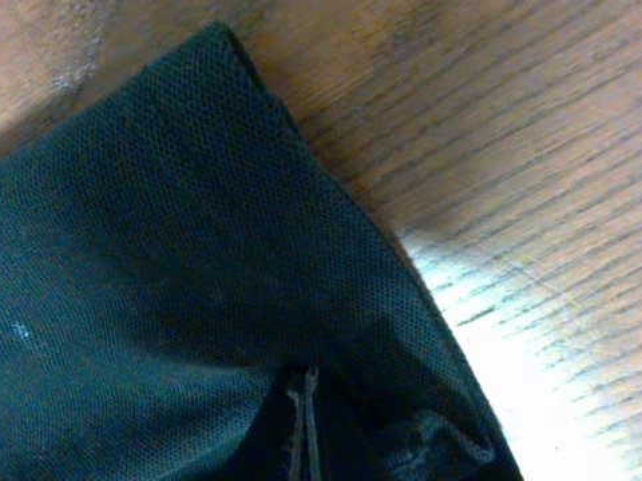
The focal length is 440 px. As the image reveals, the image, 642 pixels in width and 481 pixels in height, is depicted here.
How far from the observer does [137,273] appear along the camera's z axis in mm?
89

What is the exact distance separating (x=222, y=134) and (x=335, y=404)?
0.051 m

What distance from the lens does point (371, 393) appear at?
9.5 centimetres

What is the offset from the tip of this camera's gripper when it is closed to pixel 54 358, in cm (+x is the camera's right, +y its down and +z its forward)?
(-5.8, -0.7, 0.3)

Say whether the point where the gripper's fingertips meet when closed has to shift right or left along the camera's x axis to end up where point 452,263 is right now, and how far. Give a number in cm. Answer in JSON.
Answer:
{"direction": "right", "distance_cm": 3.0}

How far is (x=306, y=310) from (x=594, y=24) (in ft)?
0.233

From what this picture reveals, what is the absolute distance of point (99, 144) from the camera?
7.9 centimetres

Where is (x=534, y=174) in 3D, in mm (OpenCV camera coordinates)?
(39, -12, 80)

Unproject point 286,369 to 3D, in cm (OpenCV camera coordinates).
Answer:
(-0.7, 2.7, 9.2)

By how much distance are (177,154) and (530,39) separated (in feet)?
0.209

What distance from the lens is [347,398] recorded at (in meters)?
0.096

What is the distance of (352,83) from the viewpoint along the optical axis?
7.6cm

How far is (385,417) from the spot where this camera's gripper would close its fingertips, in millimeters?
19

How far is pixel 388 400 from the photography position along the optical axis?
0.095 m

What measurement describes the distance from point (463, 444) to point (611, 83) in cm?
7.7

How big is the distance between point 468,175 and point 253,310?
0.051 meters

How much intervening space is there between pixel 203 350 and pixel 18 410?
54 millimetres

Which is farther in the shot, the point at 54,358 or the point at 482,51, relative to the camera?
the point at 54,358

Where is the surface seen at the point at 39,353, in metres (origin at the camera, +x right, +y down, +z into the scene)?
(-0.065, 0.026, 0.098)

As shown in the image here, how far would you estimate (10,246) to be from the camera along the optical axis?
0.087 meters

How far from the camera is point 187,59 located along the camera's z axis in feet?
0.241

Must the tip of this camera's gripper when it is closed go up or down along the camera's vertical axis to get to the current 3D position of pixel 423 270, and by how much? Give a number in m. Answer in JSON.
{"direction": "up", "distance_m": 0.028}

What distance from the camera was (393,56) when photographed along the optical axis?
0.074 meters

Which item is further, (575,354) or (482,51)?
(575,354)
